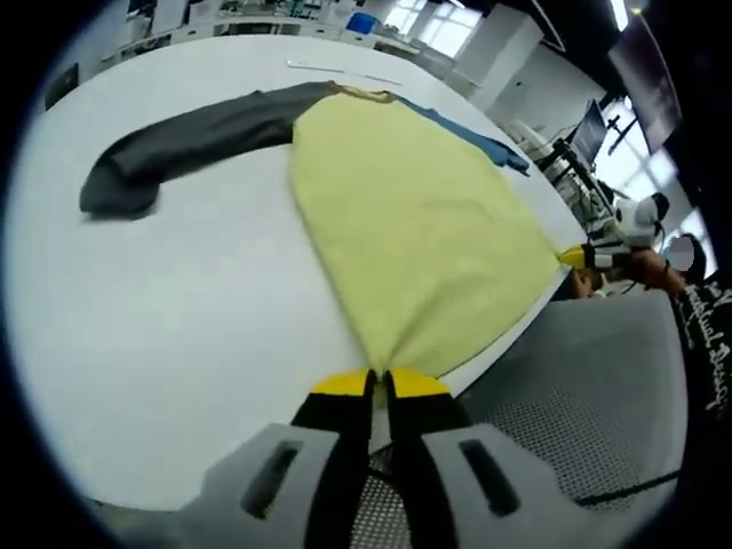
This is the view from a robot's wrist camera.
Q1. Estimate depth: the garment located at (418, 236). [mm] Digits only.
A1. 189

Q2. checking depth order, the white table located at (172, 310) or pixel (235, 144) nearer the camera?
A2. white table located at (172, 310)

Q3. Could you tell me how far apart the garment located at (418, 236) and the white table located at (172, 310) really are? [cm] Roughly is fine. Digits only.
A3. 18

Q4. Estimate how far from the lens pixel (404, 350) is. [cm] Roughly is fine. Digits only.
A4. 14

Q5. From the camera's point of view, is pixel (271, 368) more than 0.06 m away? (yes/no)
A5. yes

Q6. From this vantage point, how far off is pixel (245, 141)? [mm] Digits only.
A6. 181

